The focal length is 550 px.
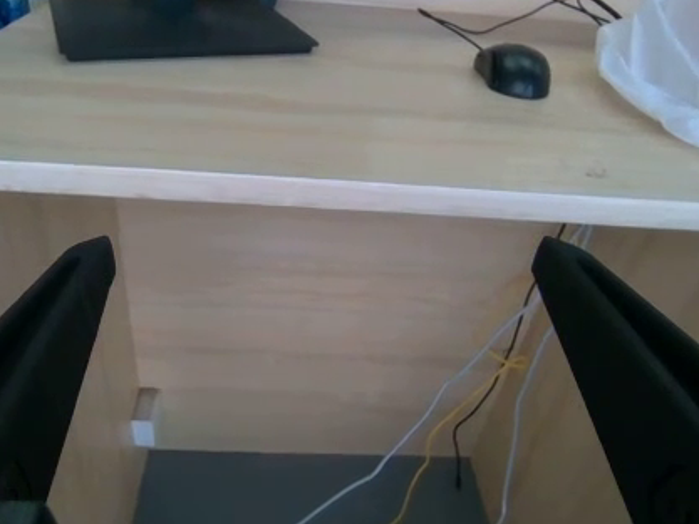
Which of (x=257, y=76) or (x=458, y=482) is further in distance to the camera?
(x=458, y=482)

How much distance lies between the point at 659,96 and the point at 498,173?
17.3 cm

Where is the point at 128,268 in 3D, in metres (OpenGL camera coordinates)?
(-0.350, -0.011, -0.824)

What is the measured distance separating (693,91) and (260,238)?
55.3 centimetres

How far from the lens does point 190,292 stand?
2.832 ft

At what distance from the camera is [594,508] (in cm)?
84.4

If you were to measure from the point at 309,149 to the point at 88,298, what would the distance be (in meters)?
0.245

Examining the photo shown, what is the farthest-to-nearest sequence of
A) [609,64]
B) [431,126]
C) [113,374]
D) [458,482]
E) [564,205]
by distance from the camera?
[458,482] > [113,374] > [609,64] > [431,126] > [564,205]

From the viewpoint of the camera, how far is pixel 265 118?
0.369 meters

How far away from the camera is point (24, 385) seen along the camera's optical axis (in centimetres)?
7.9

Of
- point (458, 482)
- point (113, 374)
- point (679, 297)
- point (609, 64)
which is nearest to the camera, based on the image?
point (609, 64)

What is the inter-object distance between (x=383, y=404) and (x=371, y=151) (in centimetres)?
82.5

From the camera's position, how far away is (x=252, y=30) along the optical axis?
48.5cm

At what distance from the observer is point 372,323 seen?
0.953m

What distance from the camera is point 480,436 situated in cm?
116.6

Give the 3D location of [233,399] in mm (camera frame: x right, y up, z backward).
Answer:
(-231, -268, -1045)

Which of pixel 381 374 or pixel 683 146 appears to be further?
pixel 381 374

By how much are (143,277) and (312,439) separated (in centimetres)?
53.3

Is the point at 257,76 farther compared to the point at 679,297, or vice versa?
the point at 679,297

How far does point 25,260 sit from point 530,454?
0.878 metres

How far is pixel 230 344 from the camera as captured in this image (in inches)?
37.26

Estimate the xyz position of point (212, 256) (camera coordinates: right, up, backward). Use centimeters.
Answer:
(-21.5, 0.7, -82.5)

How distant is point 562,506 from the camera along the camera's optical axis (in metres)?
0.915
